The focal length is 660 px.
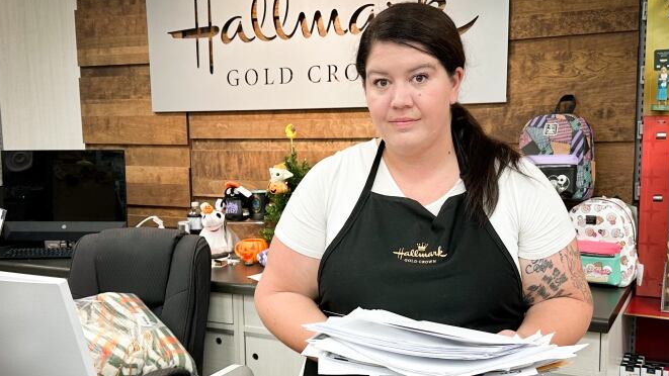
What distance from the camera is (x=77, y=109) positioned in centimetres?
383

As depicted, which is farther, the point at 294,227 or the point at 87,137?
the point at 87,137

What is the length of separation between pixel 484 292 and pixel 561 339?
0.16m

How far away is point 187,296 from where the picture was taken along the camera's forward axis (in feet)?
7.47

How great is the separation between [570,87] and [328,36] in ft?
3.66

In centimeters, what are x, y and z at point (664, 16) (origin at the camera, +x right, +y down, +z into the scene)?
(119, -62, 238)

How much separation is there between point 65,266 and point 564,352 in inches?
96.5

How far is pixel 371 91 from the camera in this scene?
4.28 feet

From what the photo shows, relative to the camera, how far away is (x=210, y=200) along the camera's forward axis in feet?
11.4

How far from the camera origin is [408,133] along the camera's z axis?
4.18 feet

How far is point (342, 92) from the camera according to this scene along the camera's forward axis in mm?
3067

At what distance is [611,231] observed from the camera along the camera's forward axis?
91.9 inches

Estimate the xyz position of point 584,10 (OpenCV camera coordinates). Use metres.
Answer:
(0.97, -0.69, 2.57)

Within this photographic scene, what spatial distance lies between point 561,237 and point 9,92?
3.72m

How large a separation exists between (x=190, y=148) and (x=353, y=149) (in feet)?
7.10

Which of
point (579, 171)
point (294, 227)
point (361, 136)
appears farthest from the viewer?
point (361, 136)

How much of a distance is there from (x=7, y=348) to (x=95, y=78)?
2788 mm

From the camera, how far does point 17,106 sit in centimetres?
403

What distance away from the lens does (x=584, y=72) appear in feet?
8.50

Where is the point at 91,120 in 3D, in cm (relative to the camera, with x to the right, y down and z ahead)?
(-137, -38, 376)

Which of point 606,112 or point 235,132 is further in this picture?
point 235,132

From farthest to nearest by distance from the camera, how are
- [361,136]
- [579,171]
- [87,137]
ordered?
[87,137], [361,136], [579,171]
